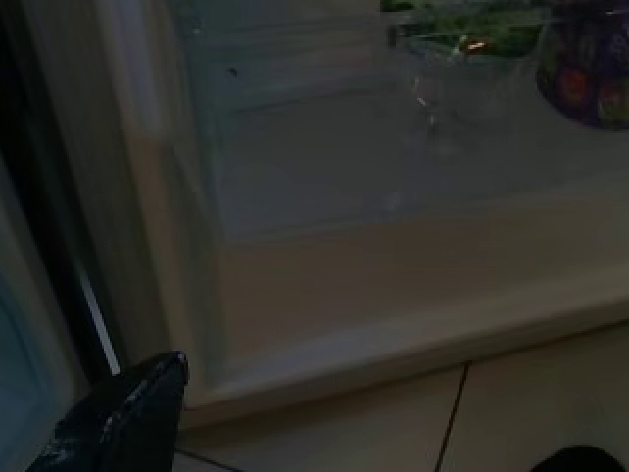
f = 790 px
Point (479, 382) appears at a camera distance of 66.5 cm.
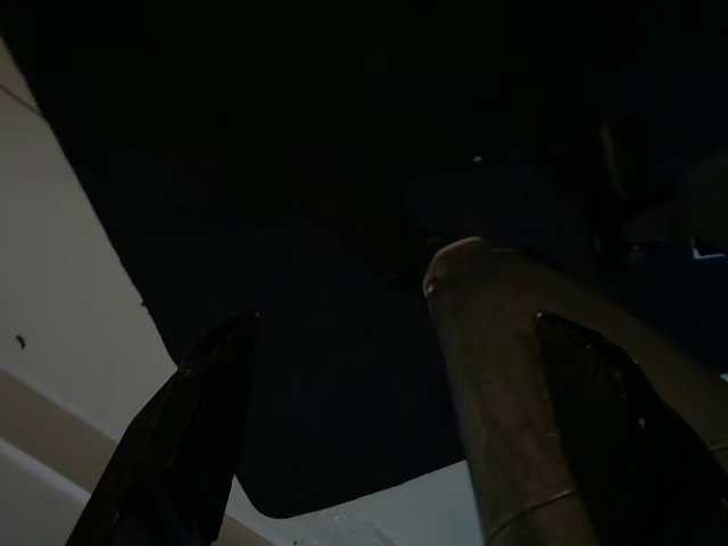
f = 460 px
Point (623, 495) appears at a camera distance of 7.8 cm.
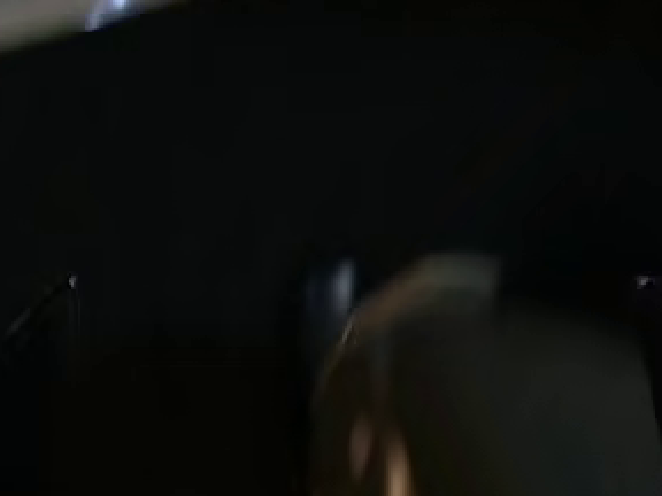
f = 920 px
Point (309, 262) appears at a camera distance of 63.6 cm.
